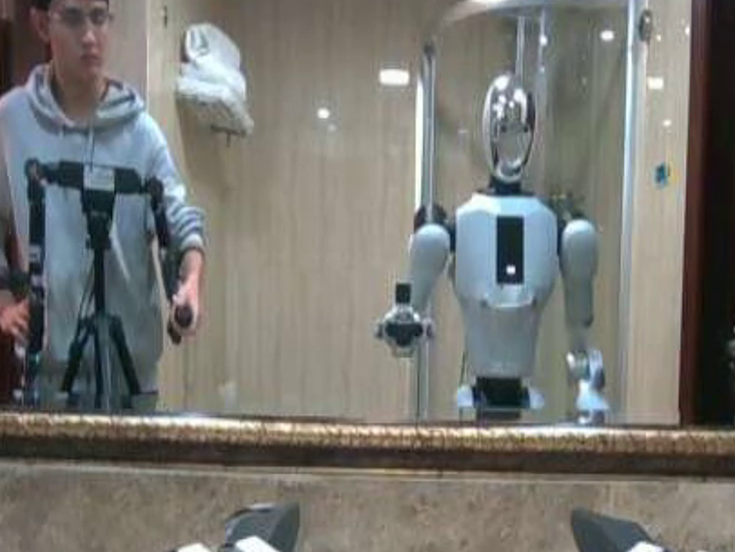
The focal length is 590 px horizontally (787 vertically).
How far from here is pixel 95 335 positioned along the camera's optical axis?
1235 millimetres

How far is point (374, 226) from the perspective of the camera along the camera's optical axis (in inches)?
84.79

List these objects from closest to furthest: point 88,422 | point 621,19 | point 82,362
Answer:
point 88,422
point 82,362
point 621,19

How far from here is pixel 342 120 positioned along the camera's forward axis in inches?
86.83

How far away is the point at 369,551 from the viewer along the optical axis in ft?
1.990

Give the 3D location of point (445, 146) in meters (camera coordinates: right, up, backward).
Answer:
(0.279, 0.357, -2.191)

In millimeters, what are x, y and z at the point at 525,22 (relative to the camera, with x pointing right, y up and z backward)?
(568, 689, -2178)

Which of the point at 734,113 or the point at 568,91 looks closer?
the point at 734,113

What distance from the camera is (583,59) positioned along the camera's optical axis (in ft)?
6.971

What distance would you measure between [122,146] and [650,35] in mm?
1410

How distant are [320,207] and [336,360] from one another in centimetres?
41.3

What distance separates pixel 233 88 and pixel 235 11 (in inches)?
9.07

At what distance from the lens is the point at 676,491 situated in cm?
58.6

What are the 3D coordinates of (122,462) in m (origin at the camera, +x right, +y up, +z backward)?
(-0.259, -0.147, -0.635)

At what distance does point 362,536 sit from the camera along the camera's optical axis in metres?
0.608

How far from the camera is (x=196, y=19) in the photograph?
2.290m

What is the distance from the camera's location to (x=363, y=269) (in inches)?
84.17

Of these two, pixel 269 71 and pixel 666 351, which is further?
pixel 269 71

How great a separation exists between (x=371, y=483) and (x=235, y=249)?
1.649 meters

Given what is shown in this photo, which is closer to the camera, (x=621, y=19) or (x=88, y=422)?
(x=88, y=422)

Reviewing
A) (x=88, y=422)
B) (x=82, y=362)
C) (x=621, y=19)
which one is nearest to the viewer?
(x=88, y=422)

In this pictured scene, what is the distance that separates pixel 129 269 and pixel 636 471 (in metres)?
1.067

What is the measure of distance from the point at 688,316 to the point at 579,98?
0.986m
